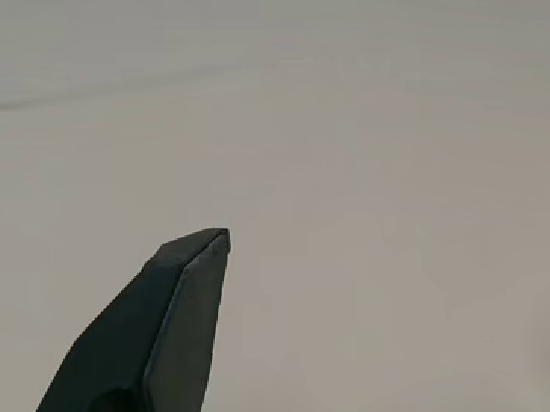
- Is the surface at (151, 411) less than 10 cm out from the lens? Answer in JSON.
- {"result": true}
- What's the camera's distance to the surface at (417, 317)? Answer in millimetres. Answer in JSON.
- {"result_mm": 245}
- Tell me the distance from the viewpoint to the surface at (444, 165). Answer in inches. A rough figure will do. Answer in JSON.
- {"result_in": 13}
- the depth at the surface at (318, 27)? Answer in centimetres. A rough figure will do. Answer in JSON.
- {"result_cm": 49}
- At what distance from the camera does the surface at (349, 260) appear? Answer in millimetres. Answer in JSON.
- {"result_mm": 277}
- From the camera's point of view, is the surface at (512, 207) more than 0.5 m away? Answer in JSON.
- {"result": false}
